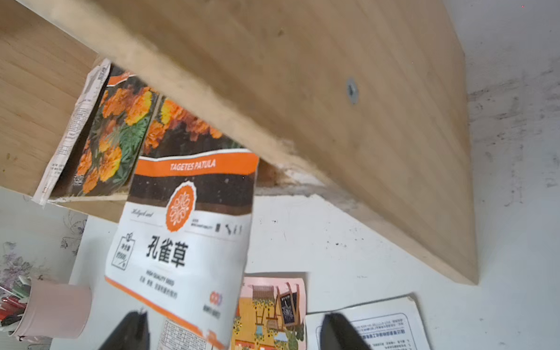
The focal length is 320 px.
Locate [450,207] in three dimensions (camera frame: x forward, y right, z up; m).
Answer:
(0.227, 0.106, -0.018)

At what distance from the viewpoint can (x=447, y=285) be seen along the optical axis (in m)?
0.279

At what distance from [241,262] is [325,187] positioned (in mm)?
41

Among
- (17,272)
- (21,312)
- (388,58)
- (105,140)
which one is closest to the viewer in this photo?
(388,58)

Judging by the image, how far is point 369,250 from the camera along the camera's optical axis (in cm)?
32.2

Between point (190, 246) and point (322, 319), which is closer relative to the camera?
point (190, 246)

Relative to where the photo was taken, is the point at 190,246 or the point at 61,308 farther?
the point at 61,308

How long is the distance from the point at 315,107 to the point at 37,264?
875 millimetres

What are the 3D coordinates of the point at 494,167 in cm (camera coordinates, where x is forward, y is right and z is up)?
(28.6, 16.7, 0.7)

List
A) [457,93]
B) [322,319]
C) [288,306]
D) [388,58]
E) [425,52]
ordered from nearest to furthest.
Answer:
1. [388,58]
2. [425,52]
3. [457,93]
4. [322,319]
5. [288,306]

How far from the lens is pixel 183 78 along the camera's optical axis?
0.216ft

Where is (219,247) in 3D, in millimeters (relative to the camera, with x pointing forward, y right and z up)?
(126, -25, -26)

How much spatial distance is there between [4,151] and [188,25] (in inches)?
15.15

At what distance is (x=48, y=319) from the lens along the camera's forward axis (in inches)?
21.05

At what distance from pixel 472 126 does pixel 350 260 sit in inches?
6.10

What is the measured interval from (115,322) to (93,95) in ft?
1.277

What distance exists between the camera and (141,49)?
0.058 meters

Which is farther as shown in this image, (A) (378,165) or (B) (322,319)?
(B) (322,319)

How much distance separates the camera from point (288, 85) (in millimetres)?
93

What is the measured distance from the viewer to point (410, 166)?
0.173 m

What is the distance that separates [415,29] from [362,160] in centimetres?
12.1

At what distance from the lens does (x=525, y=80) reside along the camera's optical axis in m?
0.293

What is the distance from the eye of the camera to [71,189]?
0.826 feet
